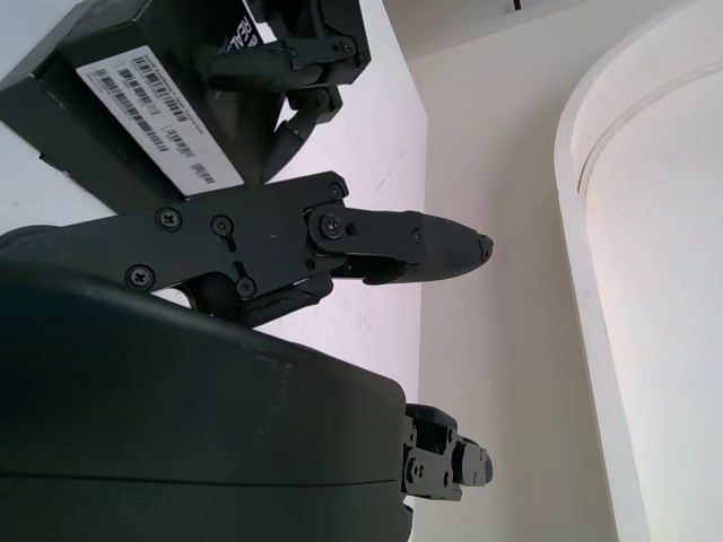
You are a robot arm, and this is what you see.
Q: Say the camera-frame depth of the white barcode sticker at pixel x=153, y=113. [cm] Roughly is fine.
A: 21 centimetres
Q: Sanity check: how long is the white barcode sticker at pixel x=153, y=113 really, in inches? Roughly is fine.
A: 3 inches
